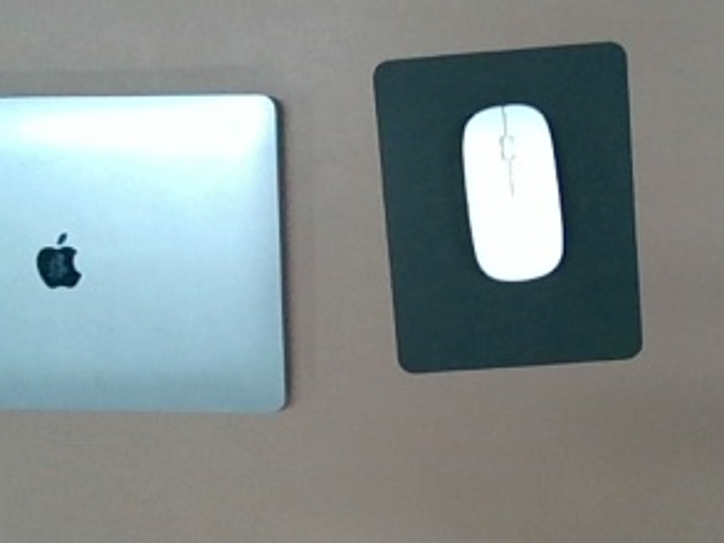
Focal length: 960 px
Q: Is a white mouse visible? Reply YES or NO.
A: YES
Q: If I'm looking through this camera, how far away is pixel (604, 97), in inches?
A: 24.0 inches
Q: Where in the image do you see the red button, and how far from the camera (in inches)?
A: no red button visible
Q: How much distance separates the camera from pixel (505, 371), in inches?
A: 25.3 inches
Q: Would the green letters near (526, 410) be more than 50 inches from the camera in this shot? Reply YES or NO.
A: can't see any green letters
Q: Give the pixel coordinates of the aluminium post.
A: can't see any aluminium post
